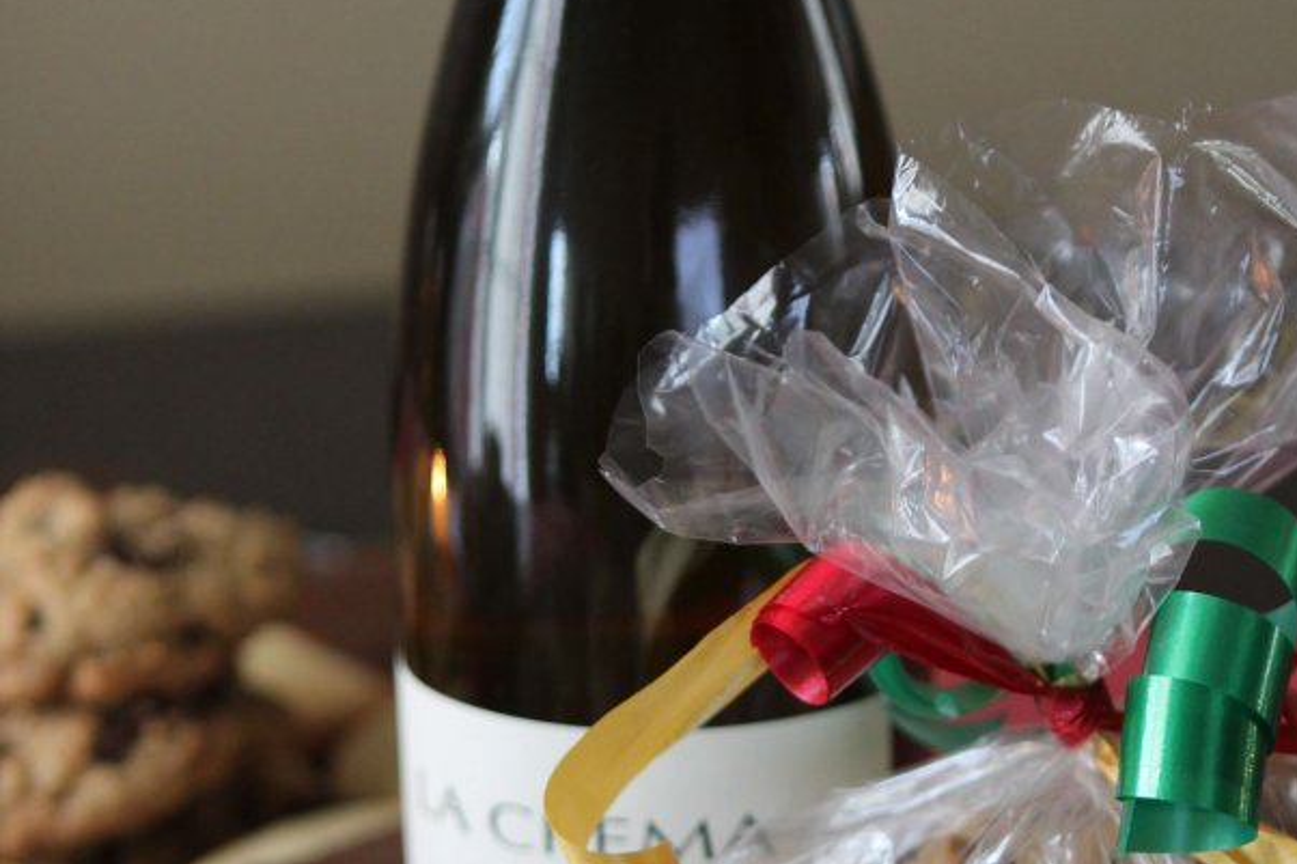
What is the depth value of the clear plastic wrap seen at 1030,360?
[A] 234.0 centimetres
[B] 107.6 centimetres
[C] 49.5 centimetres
C
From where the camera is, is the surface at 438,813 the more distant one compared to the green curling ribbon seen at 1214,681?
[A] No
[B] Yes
B
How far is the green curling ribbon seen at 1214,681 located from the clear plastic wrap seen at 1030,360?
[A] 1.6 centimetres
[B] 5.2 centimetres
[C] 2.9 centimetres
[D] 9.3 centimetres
B
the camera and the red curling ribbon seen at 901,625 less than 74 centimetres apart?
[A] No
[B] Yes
B
